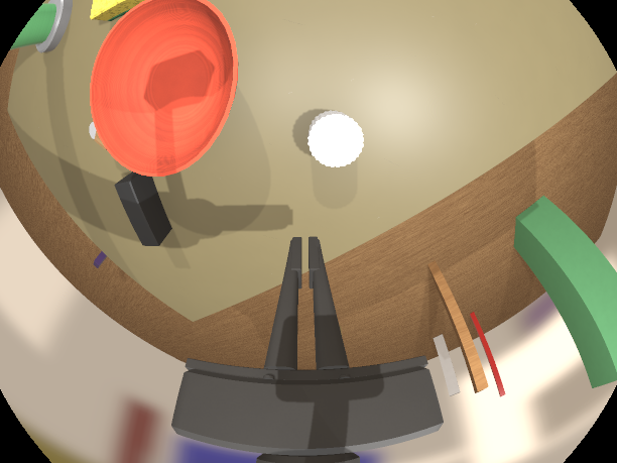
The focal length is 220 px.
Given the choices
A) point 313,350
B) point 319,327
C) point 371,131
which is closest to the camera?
point 319,327

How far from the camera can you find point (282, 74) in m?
0.14

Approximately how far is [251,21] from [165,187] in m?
0.19

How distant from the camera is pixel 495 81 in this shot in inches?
4.78

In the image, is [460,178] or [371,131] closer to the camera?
[371,131]

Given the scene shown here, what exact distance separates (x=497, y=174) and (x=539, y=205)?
2.349 feet

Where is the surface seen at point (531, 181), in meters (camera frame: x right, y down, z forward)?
(1.742, -0.381, 1.001)

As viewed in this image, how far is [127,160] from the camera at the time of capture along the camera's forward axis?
134mm

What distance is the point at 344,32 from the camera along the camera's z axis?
0.388ft

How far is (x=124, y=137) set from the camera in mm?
134

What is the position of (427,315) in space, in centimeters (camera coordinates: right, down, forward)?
(130.1, 91.6, 198.8)

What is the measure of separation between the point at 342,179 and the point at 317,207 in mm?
39

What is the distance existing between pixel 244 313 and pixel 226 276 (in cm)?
183.0

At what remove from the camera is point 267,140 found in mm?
177

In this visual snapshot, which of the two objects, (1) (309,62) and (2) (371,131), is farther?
(2) (371,131)

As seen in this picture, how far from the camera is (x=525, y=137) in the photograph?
0.492ft

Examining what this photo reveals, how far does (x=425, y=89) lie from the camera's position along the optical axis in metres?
0.14
